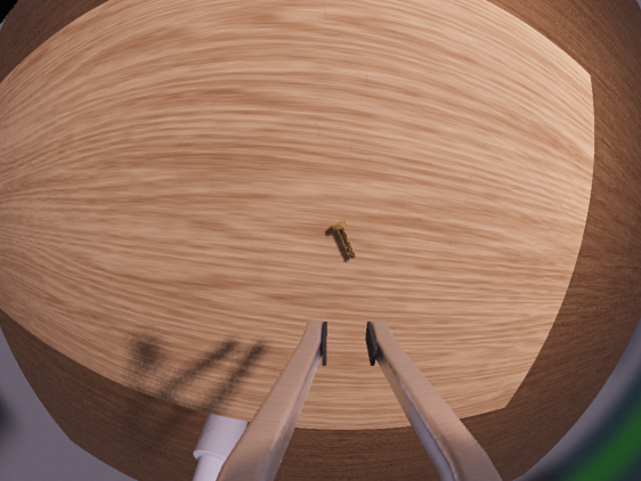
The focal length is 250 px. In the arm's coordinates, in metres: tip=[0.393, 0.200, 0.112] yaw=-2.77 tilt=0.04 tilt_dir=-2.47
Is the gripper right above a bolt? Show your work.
Bolt: pixel (345, 236)
Spot straight below the gripper: (335, 262)
Error right in the image ≈ 0.008 m
Error up in the image ≈ 0.027 m
Image right, in the arm's axes = (cos(yaw), sin(yaw)) = (cos(-2.77), sin(-2.77)) = (-0.932, -0.363)
Image up, in the arm's axes = (-sin(yaw), cos(yaw)) = (0.363, -0.932)
Move = error right × image right + error up × image up = 0.008 × (-0.932, -0.363) + 0.027 × (0.363, -0.932) = (0.002, -0.028) m
New position = tip + move = (0.393, 0.200) + (0.002, -0.028) = (0.395, 0.172) m
Length of the move = √(0.002² + (-0.028)²) = 0.028 m
Lined up (within 0.02 m)? 0.028 ≥ 0.02, so no
